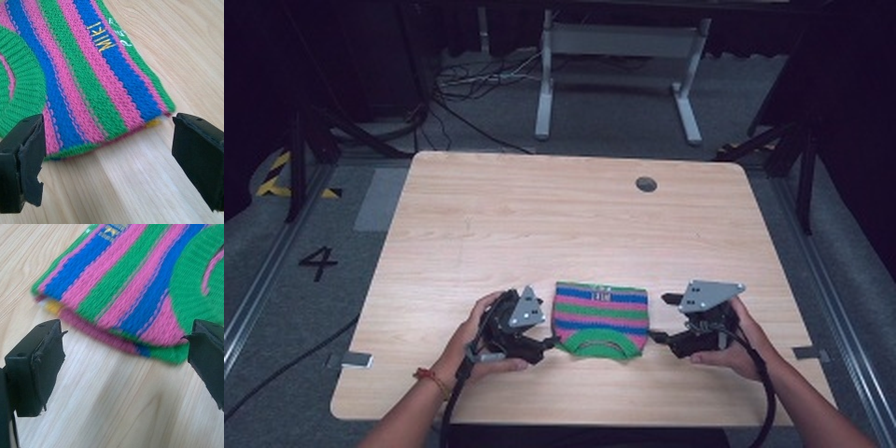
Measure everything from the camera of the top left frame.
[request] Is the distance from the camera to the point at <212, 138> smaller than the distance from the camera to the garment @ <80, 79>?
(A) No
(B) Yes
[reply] (B)
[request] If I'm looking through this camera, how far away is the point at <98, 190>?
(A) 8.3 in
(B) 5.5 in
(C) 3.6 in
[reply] (B)
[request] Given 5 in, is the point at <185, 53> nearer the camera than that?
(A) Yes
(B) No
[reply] (B)
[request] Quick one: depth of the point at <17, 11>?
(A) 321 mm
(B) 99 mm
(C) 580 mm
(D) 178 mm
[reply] (D)
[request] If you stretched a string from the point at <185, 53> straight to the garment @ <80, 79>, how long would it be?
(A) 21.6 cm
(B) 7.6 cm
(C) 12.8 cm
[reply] (C)
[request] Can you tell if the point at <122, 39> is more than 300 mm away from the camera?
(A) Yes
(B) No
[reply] (B)
